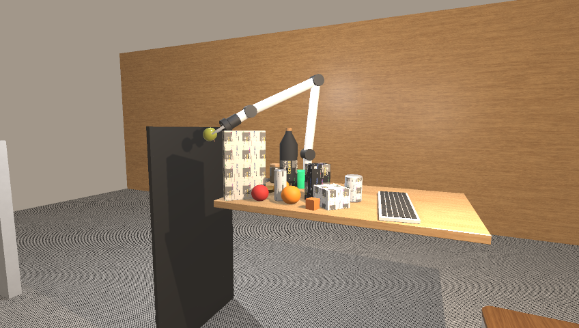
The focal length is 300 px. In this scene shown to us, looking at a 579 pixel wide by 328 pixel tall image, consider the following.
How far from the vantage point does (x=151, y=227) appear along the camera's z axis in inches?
56.71

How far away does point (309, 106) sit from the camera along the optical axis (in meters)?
1.642

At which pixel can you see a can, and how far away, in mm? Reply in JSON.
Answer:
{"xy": [354, 186], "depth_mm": 1255}

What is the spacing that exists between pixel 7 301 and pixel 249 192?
6.762ft

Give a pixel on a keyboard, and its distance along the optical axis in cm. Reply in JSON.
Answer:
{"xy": [397, 208], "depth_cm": 113.3}

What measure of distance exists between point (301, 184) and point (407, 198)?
51.5 cm

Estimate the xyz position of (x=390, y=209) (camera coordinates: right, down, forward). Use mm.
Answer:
(368, 166, 1102)

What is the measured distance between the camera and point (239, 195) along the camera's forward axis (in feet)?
4.261

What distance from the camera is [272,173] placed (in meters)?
1.684

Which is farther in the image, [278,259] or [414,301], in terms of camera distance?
[278,259]

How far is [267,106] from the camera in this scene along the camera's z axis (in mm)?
1554

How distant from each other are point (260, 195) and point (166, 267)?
0.690 meters

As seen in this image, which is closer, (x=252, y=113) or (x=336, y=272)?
(x=252, y=113)

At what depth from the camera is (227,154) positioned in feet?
4.134

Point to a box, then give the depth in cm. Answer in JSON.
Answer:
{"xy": [243, 162], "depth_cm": 128.8}

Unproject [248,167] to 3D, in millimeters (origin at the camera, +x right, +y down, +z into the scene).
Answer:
(-178, 16, 1298)

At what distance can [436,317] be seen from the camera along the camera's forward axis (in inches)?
75.01

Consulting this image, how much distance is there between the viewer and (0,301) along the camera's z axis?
2.049m

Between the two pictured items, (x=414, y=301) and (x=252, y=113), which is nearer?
(x=252, y=113)

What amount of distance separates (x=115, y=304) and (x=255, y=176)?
5.003ft
